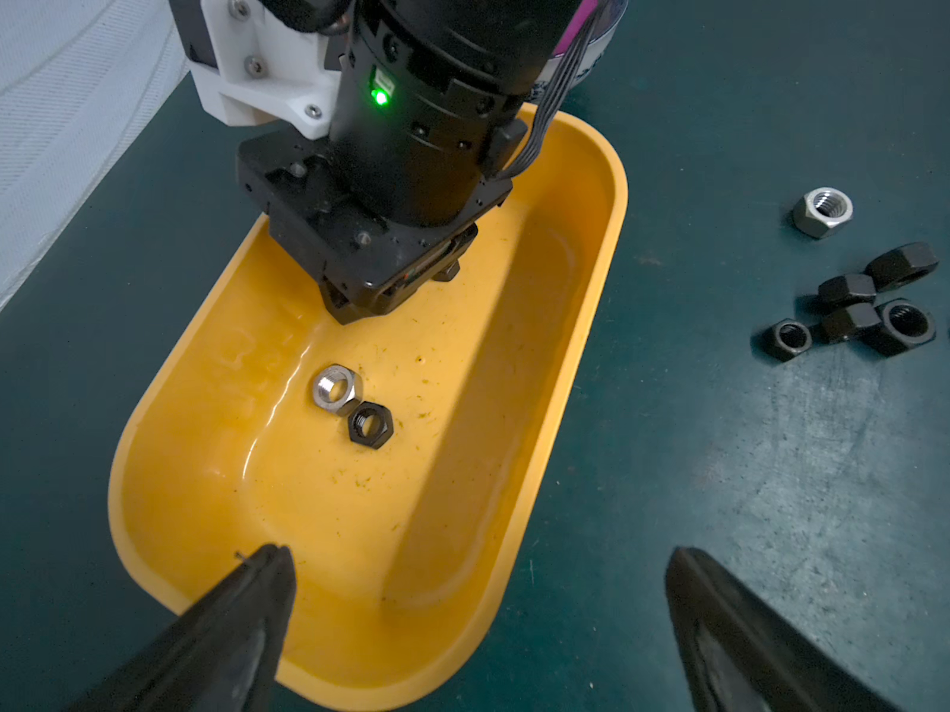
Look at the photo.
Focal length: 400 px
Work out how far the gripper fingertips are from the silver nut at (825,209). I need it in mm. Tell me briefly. Roughly 269 mm.
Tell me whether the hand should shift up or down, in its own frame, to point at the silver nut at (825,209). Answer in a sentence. Move the gripper up.
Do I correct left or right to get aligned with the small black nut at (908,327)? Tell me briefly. Confirmed: right.
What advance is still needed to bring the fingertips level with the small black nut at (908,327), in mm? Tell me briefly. Roughly 118 mm.
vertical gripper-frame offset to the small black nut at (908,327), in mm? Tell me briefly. 6 mm up in the tool frame.
